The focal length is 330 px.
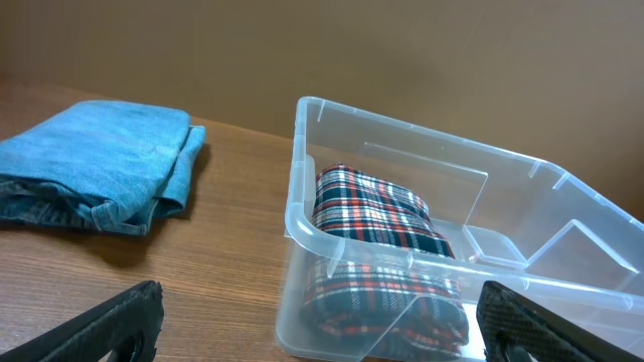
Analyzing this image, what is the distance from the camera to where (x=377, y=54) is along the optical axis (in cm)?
54.4

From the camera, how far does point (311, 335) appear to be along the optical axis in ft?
0.82

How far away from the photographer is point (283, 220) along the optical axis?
40.1 centimetres

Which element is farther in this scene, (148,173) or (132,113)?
(132,113)

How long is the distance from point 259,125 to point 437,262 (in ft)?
1.56

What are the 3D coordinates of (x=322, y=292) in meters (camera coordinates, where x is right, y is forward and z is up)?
(-0.001, 0.220, -0.074)

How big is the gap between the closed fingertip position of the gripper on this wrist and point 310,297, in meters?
0.14

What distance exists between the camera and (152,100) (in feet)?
1.86

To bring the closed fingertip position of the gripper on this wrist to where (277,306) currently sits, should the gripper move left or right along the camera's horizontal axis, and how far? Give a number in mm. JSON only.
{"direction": "left", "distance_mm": 41}

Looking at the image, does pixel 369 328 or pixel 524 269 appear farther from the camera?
pixel 524 269

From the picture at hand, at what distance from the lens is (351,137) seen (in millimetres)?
427

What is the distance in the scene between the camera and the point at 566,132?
64.0 cm

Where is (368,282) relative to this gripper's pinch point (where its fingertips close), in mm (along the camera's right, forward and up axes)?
(30, 118, -32)

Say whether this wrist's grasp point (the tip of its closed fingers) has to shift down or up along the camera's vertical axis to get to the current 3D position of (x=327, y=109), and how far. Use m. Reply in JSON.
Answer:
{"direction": "up", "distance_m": 0.123}

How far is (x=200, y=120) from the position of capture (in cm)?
58.2

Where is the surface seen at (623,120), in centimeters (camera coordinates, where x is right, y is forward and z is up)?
(58.6, 63.2, 12.1)

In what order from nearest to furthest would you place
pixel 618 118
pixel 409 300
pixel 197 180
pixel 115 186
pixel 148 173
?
pixel 409 300 < pixel 115 186 < pixel 148 173 < pixel 197 180 < pixel 618 118

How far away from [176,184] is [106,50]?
0.33m

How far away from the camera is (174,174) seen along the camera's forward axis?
1.205 ft

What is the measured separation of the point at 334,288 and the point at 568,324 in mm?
163

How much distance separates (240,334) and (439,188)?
0.34 m

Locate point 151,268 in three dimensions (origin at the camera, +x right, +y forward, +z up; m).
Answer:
(-0.154, 0.290, -0.078)

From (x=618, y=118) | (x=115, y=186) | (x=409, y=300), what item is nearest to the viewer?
(x=409, y=300)

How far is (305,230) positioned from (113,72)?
53.2 cm

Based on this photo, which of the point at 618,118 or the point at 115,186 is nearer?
the point at 115,186

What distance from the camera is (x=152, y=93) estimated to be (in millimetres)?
560

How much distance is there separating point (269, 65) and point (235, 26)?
0.08 meters
